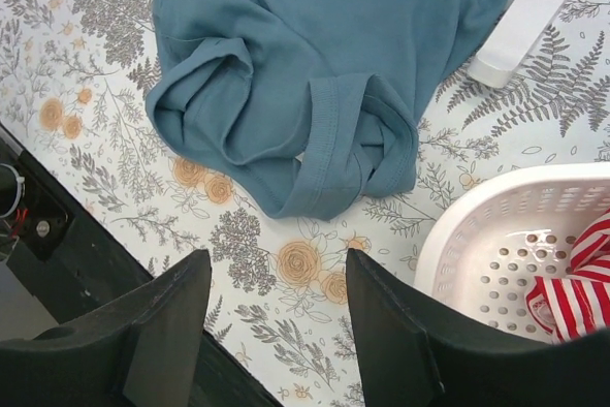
Pushing the striped garment near [571, 307] from its right side in the image, would it travel toward the edge or the middle of the photo?
The middle.
If the robot turned its wrist camera as little as possible so that the striped garment near [571, 307] just slipped out of view, would it turn right or left?
Left.
Should a centred tool travel towards or away from the right side of the frame to grab the white basket near [509, 232]?
Towards.
